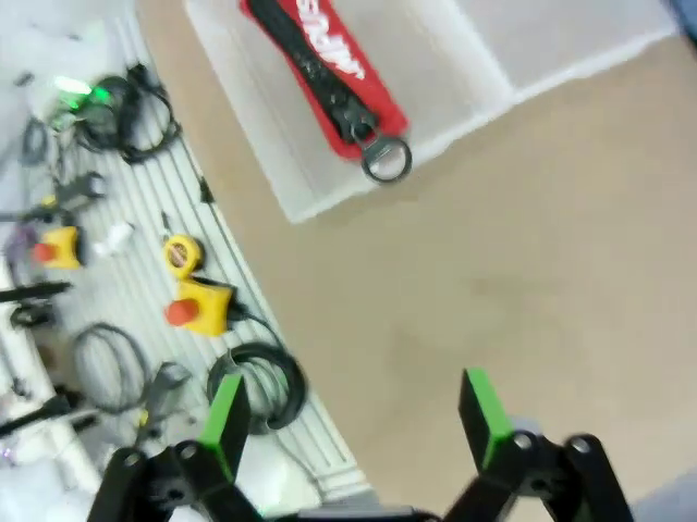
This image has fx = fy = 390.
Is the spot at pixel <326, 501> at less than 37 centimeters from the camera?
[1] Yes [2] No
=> 2
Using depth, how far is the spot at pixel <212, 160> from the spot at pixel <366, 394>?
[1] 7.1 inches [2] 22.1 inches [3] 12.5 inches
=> 3
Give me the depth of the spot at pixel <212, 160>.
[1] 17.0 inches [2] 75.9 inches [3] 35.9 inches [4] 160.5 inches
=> 1
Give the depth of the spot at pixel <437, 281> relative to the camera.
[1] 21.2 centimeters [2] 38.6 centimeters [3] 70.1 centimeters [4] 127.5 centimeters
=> 2
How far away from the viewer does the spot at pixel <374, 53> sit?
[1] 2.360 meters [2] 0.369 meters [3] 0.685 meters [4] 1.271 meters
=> 2
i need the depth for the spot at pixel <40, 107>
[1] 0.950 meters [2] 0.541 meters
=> 2
